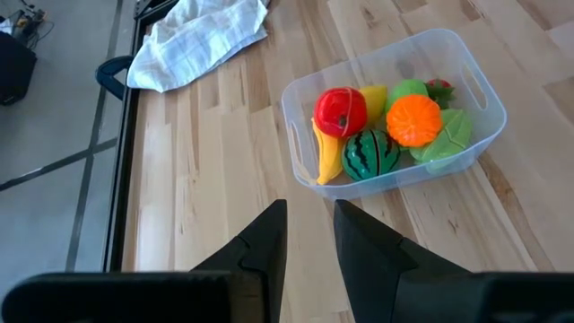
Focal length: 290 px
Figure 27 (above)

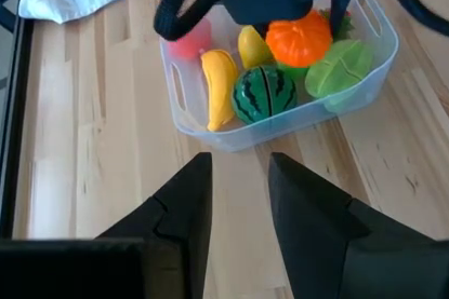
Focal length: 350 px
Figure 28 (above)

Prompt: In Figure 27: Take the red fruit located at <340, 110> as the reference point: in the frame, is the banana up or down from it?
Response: Down

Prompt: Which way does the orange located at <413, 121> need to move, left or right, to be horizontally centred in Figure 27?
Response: Left

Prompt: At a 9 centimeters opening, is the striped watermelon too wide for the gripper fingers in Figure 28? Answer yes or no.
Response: No

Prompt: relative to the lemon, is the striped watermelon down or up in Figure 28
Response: Down

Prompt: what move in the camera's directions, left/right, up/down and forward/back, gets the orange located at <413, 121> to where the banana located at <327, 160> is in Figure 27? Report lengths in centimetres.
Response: Left 7.7 centimeters; down 3.7 centimeters; forward 5.6 centimeters

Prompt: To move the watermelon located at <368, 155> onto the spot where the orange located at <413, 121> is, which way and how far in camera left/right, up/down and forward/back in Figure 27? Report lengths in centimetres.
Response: Right 3.9 centimeters; up 3.3 centimeters; back 2.1 centimeters

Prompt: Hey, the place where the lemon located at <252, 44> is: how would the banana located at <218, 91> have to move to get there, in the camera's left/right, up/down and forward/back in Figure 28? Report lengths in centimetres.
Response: Right 3.6 centimeters; up 4.8 centimeters; forward 0.9 centimeters

